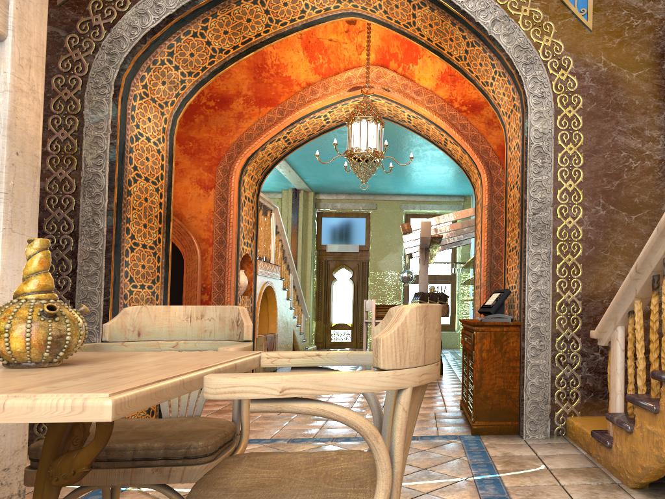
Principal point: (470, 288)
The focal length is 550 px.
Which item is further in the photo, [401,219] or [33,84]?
[401,219]

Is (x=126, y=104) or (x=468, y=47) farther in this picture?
(x=468, y=47)

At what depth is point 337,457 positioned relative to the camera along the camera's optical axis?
1.80 meters

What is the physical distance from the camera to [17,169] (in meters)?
2.77

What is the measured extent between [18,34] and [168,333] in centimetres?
172

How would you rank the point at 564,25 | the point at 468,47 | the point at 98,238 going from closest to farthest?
1. the point at 98,238
2. the point at 564,25
3. the point at 468,47

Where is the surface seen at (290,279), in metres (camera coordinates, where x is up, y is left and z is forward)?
(0.22, 3.80, 11.97)

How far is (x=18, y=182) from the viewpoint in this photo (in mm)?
2785

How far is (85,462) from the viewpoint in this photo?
1328 millimetres

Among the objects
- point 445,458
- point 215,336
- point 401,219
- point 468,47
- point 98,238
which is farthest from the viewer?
point 401,219

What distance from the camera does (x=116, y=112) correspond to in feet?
15.7

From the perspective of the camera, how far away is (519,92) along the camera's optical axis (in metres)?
5.21

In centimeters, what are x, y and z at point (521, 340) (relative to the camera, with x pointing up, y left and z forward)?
(-47, -52, 507)

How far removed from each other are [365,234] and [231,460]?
47.8 ft

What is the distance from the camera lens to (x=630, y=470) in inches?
139

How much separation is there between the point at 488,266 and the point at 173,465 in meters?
6.40

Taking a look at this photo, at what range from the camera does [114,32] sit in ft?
15.4

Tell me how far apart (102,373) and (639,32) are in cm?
534

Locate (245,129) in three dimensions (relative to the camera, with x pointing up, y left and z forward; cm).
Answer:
(231, 323, 802)

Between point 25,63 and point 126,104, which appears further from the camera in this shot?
point 126,104

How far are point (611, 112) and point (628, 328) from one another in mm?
2392

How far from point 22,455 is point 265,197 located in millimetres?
7206

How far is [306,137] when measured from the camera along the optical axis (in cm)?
898
